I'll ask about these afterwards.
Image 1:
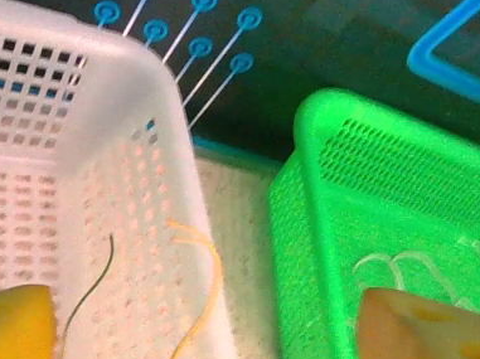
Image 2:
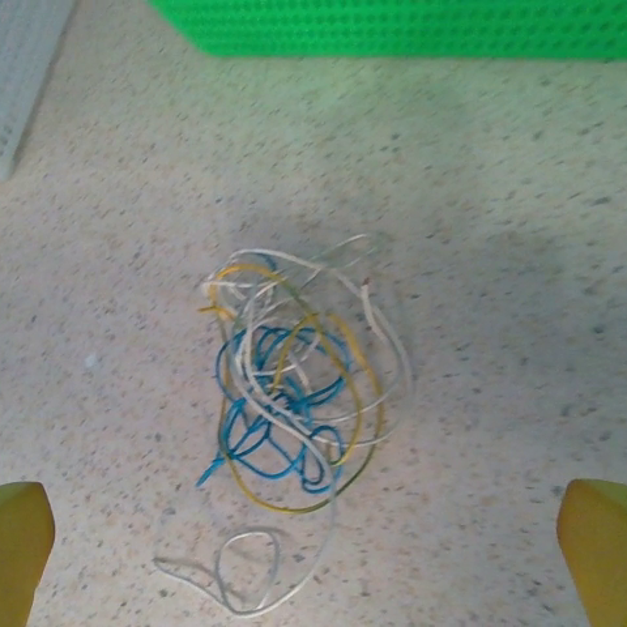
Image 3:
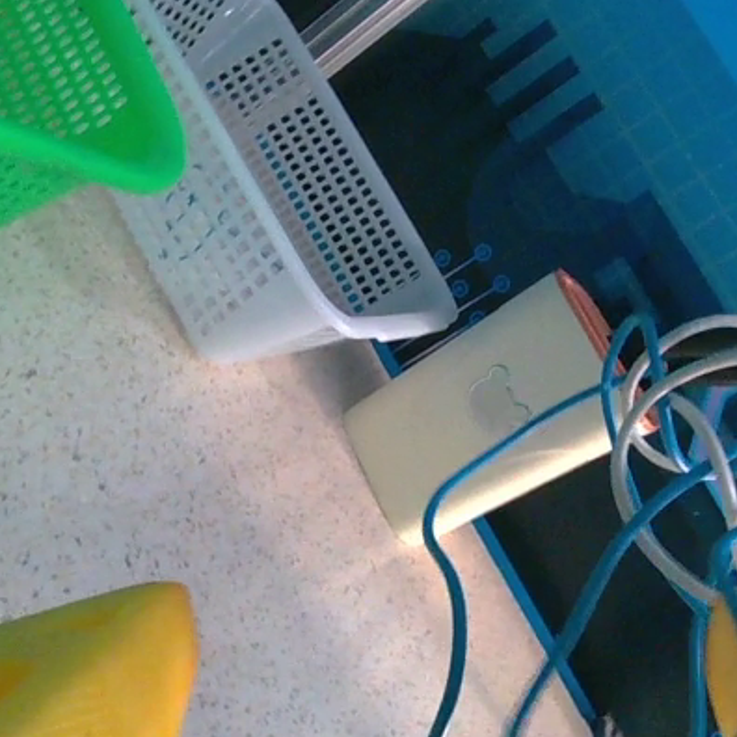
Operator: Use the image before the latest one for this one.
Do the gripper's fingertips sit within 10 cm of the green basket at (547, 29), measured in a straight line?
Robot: Nope
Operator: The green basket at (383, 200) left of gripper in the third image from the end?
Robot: Nope
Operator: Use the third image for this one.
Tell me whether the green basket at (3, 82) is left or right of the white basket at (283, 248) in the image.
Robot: Left
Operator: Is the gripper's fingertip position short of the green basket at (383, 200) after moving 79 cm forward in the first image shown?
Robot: Nope
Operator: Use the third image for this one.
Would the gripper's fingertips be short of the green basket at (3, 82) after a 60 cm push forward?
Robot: Nope
